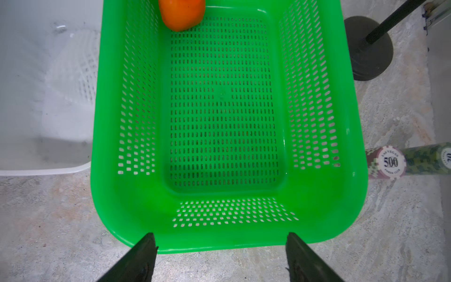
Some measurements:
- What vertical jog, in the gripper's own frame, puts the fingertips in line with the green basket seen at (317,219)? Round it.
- Down: 0.04 metres.
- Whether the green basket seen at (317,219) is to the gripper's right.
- Yes.
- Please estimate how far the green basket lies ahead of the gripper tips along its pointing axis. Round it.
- 0.05 metres.
